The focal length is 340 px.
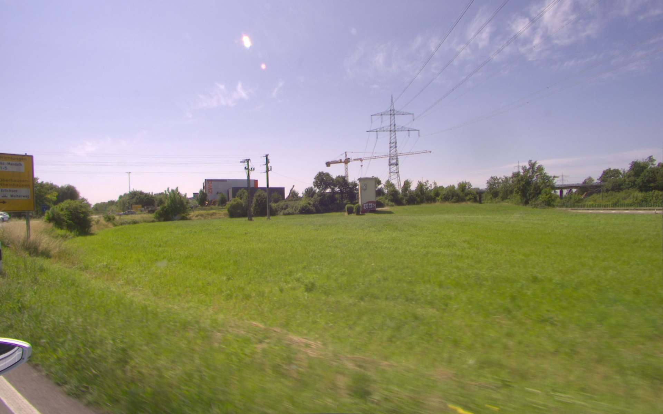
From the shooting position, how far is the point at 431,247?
20.3m

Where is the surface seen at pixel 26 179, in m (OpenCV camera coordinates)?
(-15.76, -1.69, 17.51)

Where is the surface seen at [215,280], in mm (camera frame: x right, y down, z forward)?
(-4333, 2396, 12625)

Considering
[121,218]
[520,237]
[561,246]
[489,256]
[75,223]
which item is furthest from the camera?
[121,218]

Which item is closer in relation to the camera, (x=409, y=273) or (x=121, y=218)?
(x=409, y=273)

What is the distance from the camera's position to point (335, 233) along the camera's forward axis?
31877 millimetres

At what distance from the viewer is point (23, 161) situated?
17.4 m

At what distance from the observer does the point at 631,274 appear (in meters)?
12.1

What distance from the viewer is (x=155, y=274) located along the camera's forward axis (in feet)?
45.6

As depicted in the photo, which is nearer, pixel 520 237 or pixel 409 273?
pixel 409 273

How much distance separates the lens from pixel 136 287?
10778 mm

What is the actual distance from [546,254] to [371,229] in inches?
743

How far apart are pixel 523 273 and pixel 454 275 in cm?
301

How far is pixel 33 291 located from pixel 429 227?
33203 millimetres

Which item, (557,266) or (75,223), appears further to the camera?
(75,223)

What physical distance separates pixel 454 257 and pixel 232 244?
1638 centimetres

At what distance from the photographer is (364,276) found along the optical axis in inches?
513

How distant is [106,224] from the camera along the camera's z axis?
5928 cm

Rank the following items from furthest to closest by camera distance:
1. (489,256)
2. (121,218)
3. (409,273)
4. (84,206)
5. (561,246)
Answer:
(121,218) → (84,206) → (561,246) → (489,256) → (409,273)

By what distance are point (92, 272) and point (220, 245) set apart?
11.7 metres

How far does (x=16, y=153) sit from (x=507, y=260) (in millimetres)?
24564

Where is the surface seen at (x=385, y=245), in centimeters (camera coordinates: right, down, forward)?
(331, 190, 2080)

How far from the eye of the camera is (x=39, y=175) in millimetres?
17817
